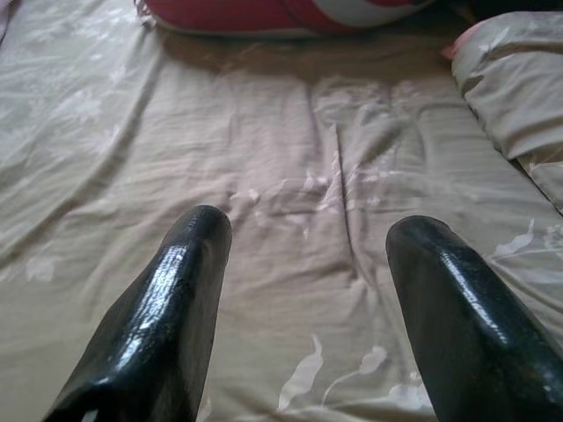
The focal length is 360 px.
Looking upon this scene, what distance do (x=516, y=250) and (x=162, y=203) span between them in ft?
1.356

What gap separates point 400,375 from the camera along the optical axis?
30.9cm

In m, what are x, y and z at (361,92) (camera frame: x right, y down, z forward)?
(0.135, -0.199, 0.601)

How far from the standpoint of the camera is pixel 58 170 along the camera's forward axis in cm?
47.2

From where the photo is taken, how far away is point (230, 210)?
0.430m

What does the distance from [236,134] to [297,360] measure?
0.332 metres

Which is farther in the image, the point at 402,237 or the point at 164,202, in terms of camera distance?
the point at 164,202

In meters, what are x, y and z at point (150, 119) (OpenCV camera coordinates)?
(-0.201, -0.140, 0.547)

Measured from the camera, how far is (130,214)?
1.398 ft

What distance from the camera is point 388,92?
23.74 inches

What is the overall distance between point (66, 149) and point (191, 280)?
52.9cm

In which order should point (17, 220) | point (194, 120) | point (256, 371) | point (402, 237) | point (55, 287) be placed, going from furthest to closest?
point (194, 120), point (17, 220), point (55, 287), point (256, 371), point (402, 237)

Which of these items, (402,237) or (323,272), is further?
(323,272)

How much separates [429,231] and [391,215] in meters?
0.356

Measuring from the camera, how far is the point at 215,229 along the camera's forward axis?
0.088 m

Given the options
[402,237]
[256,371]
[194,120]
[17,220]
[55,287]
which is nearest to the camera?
[402,237]

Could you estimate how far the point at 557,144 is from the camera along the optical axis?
0.419 metres

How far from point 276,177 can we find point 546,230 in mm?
324

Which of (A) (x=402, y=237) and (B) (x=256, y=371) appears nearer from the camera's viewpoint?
(A) (x=402, y=237)

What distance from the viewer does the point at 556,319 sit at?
1.104ft

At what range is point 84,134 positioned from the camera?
52.1cm

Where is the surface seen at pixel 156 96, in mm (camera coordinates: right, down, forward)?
(-207, -188, 587)

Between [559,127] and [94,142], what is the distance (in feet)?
1.999
